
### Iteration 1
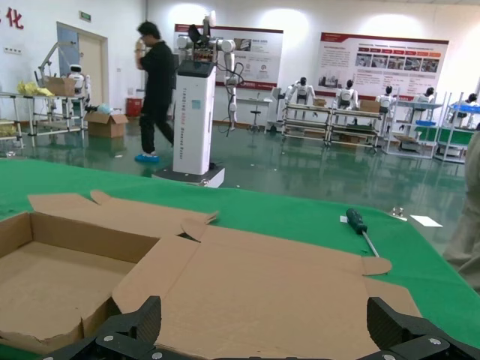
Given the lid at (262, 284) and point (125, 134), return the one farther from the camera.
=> I'd go with point (125, 134).

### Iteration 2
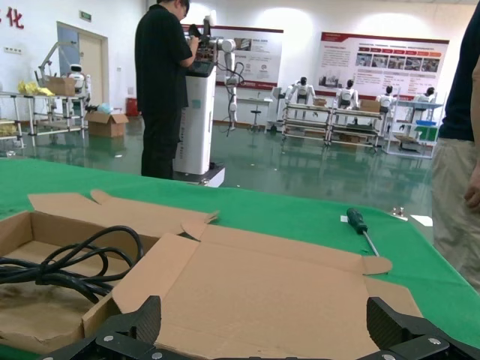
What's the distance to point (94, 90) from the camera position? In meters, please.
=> Looks like 6.15 meters.
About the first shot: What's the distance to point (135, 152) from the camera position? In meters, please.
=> It's about 4.21 meters away.
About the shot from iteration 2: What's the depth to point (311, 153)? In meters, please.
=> 5.08 meters or so.
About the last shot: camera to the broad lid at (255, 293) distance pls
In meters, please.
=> Approximately 0.34 meters.
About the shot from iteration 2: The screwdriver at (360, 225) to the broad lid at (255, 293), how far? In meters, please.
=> Somewhere around 0.38 meters.
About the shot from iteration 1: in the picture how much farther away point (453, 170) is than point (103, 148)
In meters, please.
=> by 0.71 meters
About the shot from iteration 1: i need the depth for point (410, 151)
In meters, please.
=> 5.85 meters from the camera.
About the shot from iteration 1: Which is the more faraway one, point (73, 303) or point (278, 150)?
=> It would be point (278, 150).
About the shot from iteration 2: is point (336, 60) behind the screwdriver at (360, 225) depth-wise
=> Yes.
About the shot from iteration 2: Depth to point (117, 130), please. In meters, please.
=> Roughly 5.27 meters from the viewpoint.
